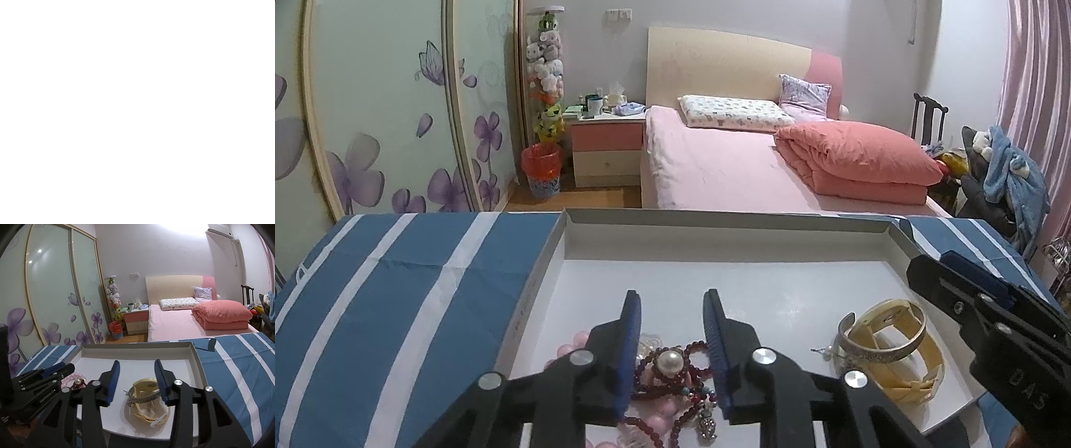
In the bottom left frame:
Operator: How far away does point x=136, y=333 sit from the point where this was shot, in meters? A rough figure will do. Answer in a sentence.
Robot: From the lens, point x=136, y=333 is about 2.02 m away.
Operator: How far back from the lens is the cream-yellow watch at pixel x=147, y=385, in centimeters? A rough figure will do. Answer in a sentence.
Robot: The range from the camera to the cream-yellow watch at pixel x=147, y=385 is 15 cm.
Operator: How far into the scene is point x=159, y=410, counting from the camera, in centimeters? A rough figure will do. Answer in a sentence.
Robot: From the viewpoint of this photo, point x=159, y=410 is 13 cm away.
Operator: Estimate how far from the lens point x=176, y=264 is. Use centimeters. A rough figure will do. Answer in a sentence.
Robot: The distance from the camera to point x=176, y=264 is 162 cm.
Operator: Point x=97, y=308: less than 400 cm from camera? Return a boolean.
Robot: True
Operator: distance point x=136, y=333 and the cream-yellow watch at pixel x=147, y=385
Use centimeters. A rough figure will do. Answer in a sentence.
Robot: As the crow flies, point x=136, y=333 to the cream-yellow watch at pixel x=147, y=385 is 186 cm.
